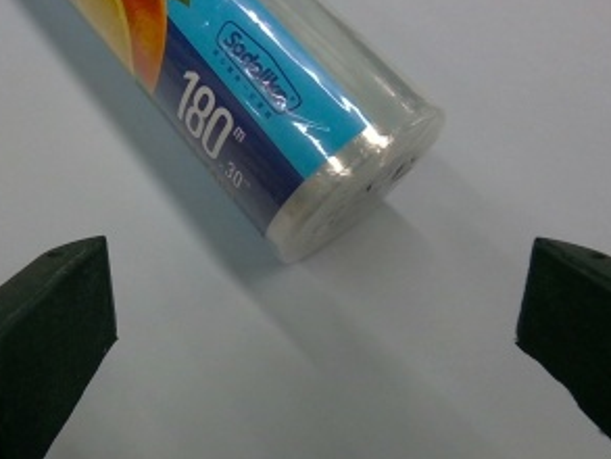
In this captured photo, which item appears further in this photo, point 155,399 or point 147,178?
point 147,178

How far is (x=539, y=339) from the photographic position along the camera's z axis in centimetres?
8.9

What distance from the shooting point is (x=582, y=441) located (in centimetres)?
13.8

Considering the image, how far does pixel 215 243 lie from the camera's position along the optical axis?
14.1 cm

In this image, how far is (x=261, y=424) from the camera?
0.12 m

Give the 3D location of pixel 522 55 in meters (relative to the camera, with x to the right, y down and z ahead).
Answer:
(0.098, -0.080, 0.211)

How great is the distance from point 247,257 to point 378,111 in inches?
2.43

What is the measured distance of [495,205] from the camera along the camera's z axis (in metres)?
0.17

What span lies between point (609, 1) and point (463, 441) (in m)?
0.24

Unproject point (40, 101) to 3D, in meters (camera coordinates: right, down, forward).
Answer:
(-0.092, -0.044, 0.150)

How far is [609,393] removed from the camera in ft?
0.25

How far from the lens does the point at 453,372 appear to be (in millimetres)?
139

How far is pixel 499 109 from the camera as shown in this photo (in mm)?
193

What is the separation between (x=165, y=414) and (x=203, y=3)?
10.6 cm

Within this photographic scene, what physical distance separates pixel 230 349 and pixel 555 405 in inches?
3.91

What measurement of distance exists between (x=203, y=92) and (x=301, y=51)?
0.03 meters

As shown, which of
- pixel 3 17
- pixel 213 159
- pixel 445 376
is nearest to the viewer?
pixel 213 159

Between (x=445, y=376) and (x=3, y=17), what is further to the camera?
(x=3, y=17)

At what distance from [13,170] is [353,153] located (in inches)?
4.30

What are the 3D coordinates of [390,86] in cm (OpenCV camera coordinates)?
(2.0, -3.4, 10.9)

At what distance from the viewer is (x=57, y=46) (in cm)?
16.1

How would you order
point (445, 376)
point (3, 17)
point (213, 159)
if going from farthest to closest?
point (3, 17), point (445, 376), point (213, 159)

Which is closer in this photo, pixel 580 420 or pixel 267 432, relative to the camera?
pixel 267 432
